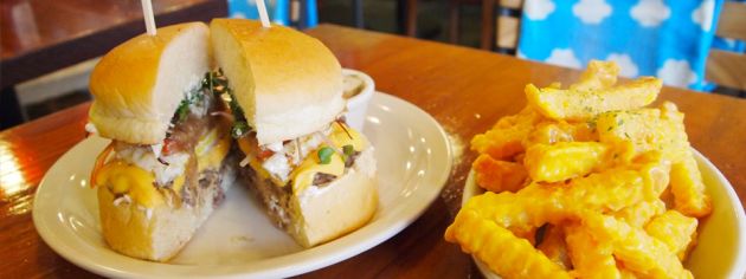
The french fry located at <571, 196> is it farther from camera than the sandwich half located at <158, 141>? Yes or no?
no
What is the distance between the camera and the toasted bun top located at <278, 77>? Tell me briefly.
417 millimetres or so.
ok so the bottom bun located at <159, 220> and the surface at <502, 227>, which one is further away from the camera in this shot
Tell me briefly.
The bottom bun located at <159, 220> lies farther out.
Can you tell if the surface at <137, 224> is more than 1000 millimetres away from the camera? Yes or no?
no
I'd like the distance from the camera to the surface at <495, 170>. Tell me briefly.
I'd say 375 millimetres.
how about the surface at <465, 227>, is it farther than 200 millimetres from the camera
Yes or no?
yes
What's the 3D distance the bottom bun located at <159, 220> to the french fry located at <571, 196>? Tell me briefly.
approx 204 millimetres
